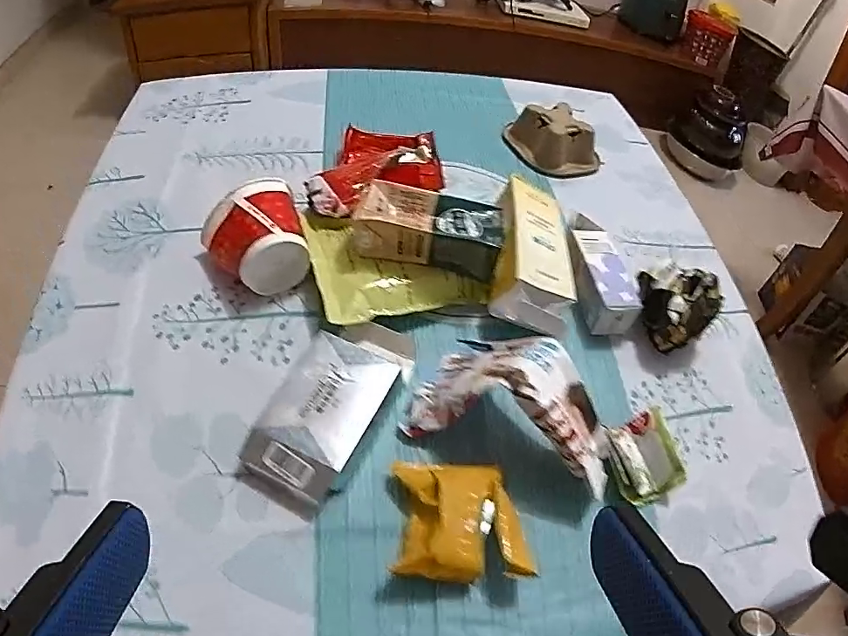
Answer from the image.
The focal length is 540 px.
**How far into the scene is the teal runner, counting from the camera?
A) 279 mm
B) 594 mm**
A

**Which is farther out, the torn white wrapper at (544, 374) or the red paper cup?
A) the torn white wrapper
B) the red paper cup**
B

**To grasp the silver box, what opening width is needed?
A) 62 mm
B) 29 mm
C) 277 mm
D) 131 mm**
A

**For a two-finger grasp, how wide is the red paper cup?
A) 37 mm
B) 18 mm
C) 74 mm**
C

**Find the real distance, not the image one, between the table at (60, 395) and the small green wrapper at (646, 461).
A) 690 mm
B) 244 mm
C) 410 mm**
C

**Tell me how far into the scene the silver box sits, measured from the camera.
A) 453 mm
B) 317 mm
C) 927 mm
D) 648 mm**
B

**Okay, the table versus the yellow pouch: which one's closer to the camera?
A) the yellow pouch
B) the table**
A

